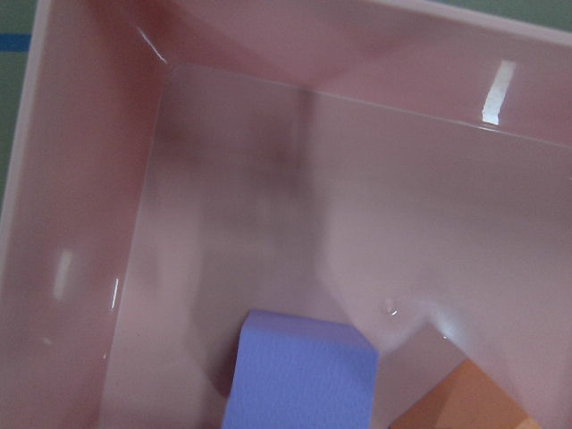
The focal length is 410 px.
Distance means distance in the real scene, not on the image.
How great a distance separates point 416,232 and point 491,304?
0.060m

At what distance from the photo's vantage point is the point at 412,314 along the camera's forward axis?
0.240 metres

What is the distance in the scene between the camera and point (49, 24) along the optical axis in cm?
13.5

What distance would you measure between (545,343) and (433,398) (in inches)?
2.89

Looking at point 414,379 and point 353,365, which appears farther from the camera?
point 414,379

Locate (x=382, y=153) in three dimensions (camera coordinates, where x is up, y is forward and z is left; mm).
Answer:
(36, 234, -55)

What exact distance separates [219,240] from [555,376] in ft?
0.696

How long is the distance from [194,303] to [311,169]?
0.338 ft

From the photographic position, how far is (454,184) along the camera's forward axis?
0.235m

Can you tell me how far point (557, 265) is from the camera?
0.779ft

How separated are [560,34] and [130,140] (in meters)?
0.187

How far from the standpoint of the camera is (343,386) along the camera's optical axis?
18.2 cm

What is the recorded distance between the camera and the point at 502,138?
23.3cm

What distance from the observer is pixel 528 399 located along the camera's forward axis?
243 millimetres

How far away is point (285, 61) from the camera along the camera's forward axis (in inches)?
7.89

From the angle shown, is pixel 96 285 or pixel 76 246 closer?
pixel 76 246

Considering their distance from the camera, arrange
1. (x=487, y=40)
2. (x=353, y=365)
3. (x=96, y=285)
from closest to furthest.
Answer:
1. (x=487, y=40)
2. (x=353, y=365)
3. (x=96, y=285)

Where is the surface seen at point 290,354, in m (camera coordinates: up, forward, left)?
(-0.061, 0.182, -0.002)

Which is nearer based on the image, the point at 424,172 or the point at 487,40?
the point at 487,40

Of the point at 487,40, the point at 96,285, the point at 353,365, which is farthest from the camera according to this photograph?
the point at 96,285

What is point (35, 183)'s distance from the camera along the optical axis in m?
0.147

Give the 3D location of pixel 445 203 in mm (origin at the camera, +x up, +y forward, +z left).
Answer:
(7, 236, -91)

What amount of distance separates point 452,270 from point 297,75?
14.0 cm
